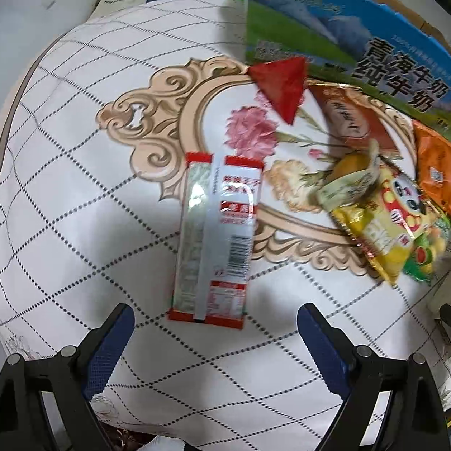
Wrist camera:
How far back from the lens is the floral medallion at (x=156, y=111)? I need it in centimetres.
15.5 cm
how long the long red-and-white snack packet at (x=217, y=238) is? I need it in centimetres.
12.9 cm
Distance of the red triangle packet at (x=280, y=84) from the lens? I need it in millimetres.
143 mm
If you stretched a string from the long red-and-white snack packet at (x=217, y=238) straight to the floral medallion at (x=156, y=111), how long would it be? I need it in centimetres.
11.6 cm
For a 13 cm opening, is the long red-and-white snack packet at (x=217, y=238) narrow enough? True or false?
true
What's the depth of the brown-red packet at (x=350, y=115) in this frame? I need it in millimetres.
142 mm
